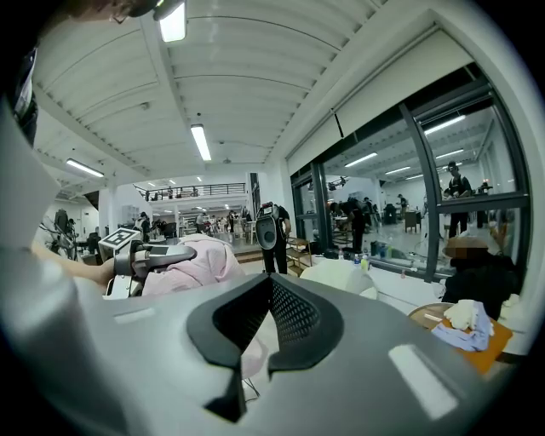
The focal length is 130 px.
Operator: Is the point at (357, 123) less than 0.8m from the camera? (yes/no)
Robot: no
Operator: What is the Euclidean distance between the point at (180, 134) and the point at (308, 120) (metres)? Leave out the unit.
Robot: 2.39
Operator: Between the point at (256, 123) and the point at (357, 123), how far is it (metres)? Leave out the unit.
Robot: 1.74
Operator: What's the distance from my viewpoint to the point at (256, 123) (metres)? Leave out the unit.
Robot: 2.13
Operator: How much more distant than the point at (358, 259) is the point at (308, 120) (metres)? Leave out the unit.
Robot: 0.41
